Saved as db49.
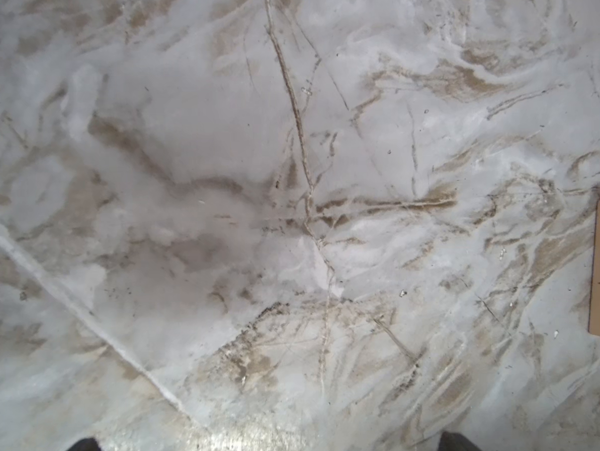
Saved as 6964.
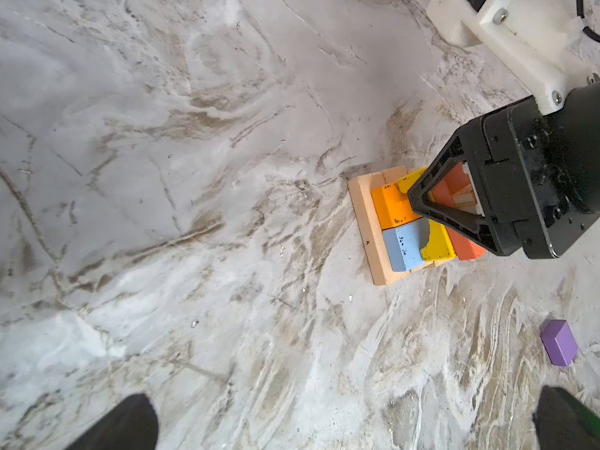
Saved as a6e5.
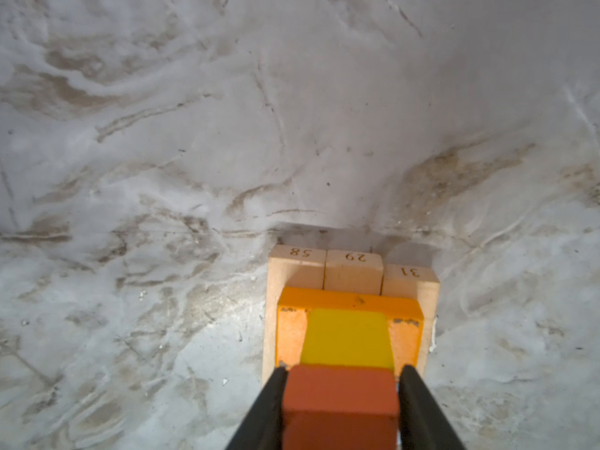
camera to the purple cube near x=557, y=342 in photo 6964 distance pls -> Depth: 347 mm.
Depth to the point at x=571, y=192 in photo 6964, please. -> It's 164 mm away.
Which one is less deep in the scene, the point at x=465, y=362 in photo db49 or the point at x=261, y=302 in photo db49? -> It looks like the point at x=261, y=302 in photo db49 is nearer.
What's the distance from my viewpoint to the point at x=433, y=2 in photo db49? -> Roughly 196 mm.
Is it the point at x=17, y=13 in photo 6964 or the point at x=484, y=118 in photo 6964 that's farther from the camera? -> I think the point at x=17, y=13 in photo 6964.
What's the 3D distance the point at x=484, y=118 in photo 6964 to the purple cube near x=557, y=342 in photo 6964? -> Estimated: 281 mm.
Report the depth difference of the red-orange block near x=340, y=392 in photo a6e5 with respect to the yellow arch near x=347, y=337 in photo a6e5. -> Approximately -20 mm.
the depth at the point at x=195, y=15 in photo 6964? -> Roughly 255 mm from the viewpoint.
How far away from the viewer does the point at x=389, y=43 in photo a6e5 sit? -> Roughly 115 mm from the viewpoint.
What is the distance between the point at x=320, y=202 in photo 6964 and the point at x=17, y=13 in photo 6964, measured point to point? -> Roughly 191 mm in a straight line.
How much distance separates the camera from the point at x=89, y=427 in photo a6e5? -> Approximately 194 mm.
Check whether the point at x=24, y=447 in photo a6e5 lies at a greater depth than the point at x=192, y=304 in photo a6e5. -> yes
